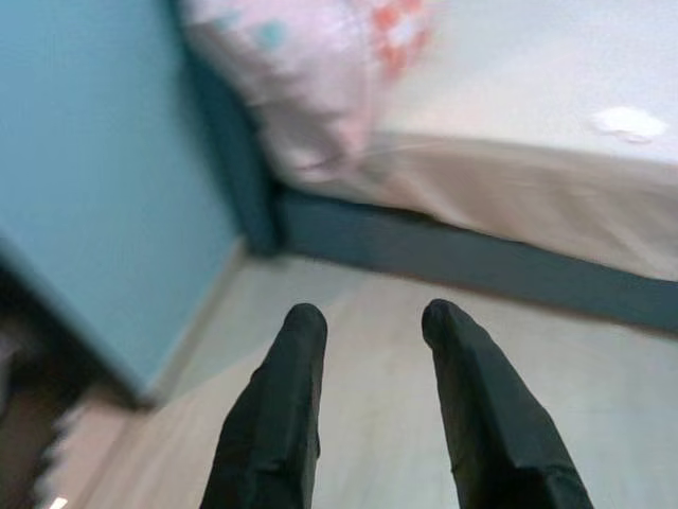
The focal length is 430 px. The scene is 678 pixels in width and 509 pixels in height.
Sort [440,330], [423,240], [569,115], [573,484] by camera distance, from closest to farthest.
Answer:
[573,484] → [440,330] → [569,115] → [423,240]

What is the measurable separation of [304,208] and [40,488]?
2.296 feet

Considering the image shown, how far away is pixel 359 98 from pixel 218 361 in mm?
597

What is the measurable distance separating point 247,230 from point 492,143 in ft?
1.875

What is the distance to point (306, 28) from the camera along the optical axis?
640mm

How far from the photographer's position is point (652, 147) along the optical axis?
68.1 centimetres

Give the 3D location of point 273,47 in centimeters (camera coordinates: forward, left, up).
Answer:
(61.9, 10.0, 29.4)

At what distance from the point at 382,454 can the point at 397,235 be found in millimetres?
426

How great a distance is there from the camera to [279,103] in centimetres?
68.6

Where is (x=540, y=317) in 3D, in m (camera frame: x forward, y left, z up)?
(0.971, -0.446, -0.149)

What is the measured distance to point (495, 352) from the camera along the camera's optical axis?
81mm

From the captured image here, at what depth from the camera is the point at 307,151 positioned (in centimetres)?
74.4

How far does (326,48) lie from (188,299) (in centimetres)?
55.5

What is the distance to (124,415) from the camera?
2.741 ft

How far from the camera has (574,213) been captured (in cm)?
75.0

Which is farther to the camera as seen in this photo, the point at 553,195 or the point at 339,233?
the point at 339,233

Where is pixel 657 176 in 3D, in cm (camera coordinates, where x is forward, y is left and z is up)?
(67.9, -49.7, 11.9)

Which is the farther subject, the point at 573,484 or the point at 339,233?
the point at 339,233

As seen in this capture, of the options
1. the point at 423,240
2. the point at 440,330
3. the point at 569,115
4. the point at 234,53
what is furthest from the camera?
the point at 423,240

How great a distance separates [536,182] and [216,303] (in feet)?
2.321

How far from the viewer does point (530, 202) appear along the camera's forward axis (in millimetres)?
761

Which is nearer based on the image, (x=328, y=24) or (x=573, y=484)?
(x=573, y=484)

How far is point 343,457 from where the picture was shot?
781 mm
